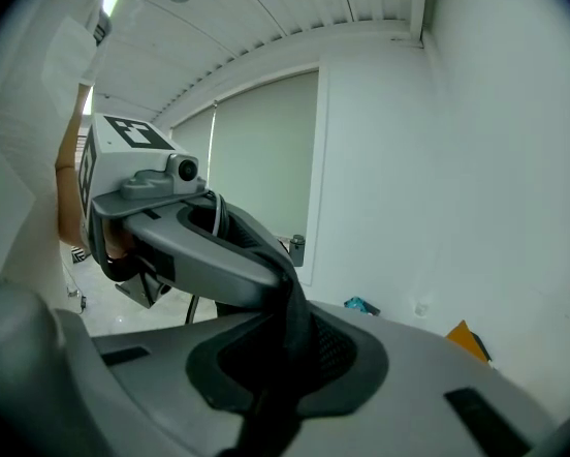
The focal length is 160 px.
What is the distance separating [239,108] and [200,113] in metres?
1.07

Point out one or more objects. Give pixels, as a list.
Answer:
- black strap (291, 310)

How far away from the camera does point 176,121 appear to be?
2454mm

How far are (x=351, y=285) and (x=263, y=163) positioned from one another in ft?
4.81

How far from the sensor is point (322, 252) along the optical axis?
1257mm

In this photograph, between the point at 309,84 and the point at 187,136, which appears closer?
the point at 309,84

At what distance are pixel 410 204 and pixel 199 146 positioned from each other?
2.91 meters

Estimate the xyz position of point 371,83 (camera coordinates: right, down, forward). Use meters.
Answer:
(0.659, -1.126, 0.818)

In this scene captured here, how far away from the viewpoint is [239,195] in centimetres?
186.4

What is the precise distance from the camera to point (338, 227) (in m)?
1.16

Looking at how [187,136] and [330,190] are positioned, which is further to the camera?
[187,136]

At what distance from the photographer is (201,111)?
83.26 inches

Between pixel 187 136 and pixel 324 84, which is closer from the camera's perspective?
pixel 324 84

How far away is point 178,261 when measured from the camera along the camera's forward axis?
69 mm

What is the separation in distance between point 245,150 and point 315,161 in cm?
98.8

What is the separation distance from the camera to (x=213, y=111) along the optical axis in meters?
1.97

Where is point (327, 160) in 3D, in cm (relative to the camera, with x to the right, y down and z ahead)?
(33.4, -53.1, 112.8)

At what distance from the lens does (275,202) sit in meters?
1.60
